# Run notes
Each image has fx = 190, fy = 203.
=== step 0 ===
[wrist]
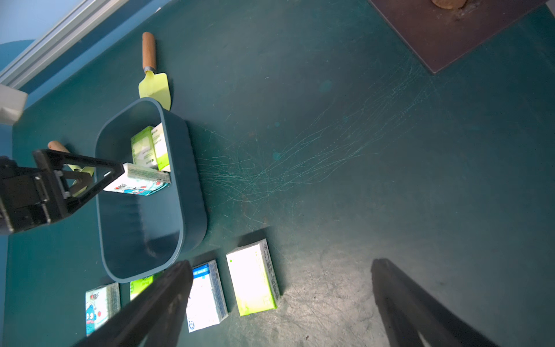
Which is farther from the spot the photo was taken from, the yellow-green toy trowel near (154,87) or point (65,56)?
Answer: Point (65,56)
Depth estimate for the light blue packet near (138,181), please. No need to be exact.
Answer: 300 mm
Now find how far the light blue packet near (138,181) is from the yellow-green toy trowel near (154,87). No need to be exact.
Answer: 189 mm
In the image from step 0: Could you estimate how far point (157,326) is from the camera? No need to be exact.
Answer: 76 mm
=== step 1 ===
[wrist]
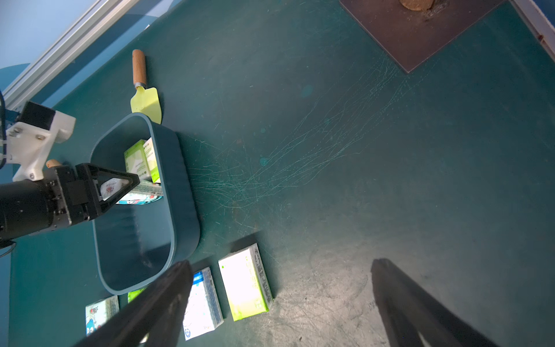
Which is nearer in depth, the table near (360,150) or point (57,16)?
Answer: The table near (360,150)
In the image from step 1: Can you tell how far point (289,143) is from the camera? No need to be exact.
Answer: 288 mm
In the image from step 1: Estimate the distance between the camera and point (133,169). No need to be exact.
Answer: 357 mm
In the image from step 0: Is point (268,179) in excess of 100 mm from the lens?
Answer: Yes
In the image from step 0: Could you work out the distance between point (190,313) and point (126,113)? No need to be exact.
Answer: 311 mm
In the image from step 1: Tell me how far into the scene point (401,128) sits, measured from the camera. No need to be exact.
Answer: 240 mm
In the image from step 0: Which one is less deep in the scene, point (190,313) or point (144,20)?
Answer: Point (190,313)
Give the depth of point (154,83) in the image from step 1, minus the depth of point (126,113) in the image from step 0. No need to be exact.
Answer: 86 mm
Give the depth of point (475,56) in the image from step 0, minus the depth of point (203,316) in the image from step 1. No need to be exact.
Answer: -53 mm
